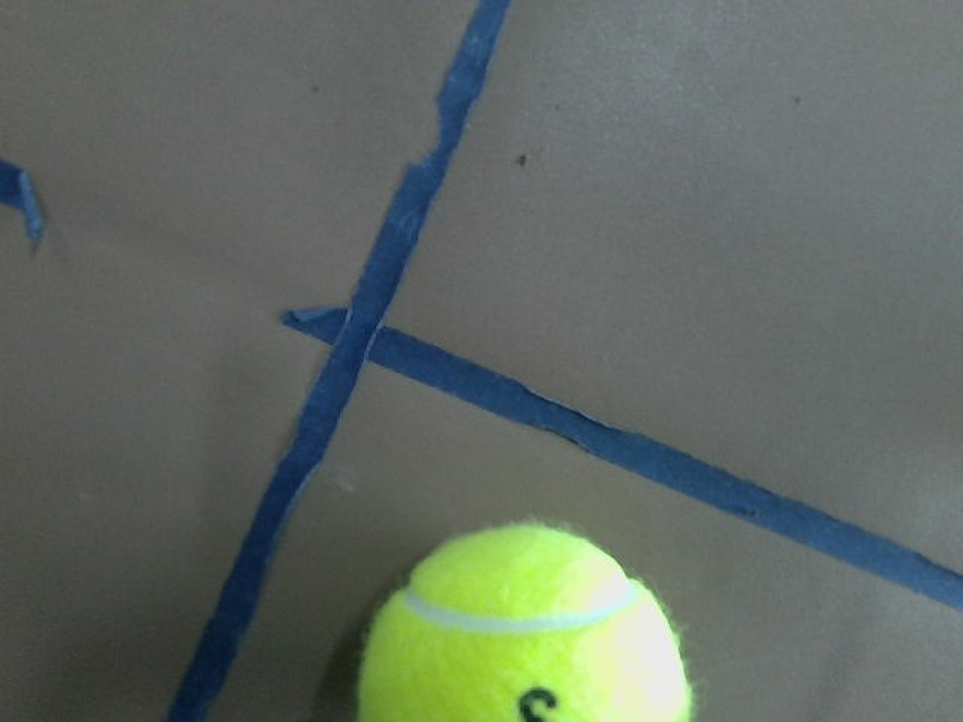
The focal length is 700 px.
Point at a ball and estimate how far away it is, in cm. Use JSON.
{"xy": [519, 624], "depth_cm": 12.6}
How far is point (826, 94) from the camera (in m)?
0.18
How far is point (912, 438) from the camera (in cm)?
18.7
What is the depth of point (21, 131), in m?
0.17
